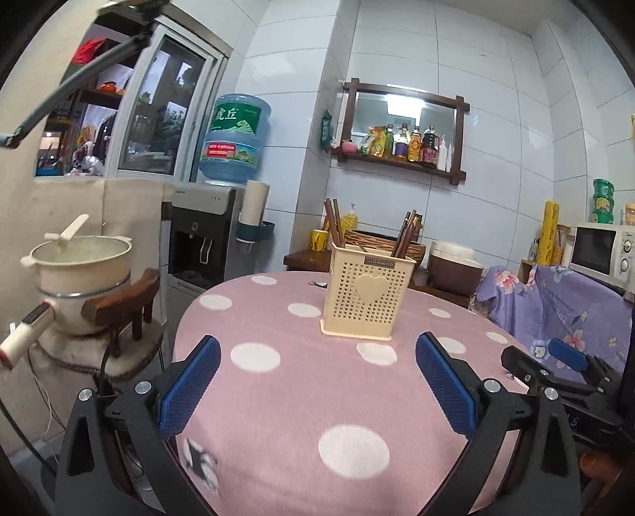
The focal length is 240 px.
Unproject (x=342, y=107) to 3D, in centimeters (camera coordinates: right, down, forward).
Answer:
(14.9, -96.1, 124.1)

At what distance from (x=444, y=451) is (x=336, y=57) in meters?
1.569

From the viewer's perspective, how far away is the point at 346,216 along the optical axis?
1302mm

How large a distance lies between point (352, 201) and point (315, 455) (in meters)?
1.308

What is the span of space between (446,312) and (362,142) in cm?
102.0

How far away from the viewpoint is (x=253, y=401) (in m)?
0.230

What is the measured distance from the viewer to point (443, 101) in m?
1.039

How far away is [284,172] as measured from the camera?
102.0 centimetres

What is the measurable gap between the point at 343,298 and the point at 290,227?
712mm

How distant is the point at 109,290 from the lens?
14.21 inches

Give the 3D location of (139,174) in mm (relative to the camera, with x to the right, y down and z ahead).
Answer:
(-723, -372, 737)

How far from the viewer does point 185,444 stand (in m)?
0.151

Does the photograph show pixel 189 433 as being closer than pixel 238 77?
Yes

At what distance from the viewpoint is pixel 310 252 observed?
46.56 inches

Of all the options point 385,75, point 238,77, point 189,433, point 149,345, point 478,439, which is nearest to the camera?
point 478,439

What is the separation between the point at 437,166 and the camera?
1.096 m

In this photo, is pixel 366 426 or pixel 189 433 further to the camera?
pixel 366 426

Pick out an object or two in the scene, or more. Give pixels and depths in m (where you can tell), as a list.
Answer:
- cream perforated utensil holder (365,294): 0.395 m
- round pink polka-dot table (301,401): 0.245 m
- water dispenser (206,238)
- cream pot (79,262)
